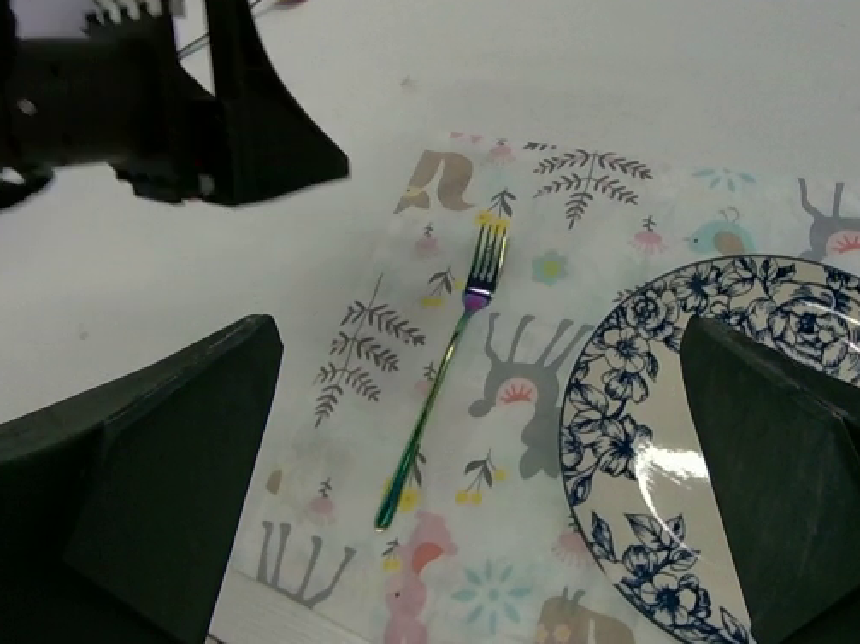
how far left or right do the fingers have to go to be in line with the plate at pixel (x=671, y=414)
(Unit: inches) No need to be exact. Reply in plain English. The sideways correction needed to align the end effector with the plate at pixel (x=671, y=414) is 4 in right.
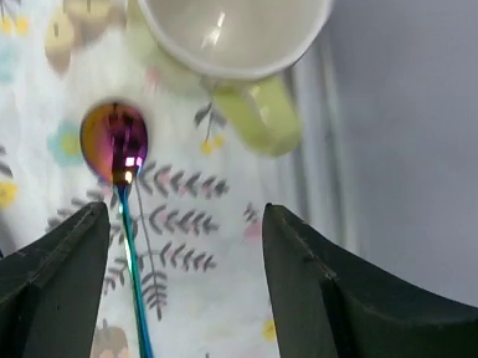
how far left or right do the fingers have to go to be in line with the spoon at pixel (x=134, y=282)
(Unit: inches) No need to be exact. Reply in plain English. The sideways correction needed to align the end effector with the spoon at pixel (x=134, y=282) is 1 in left.
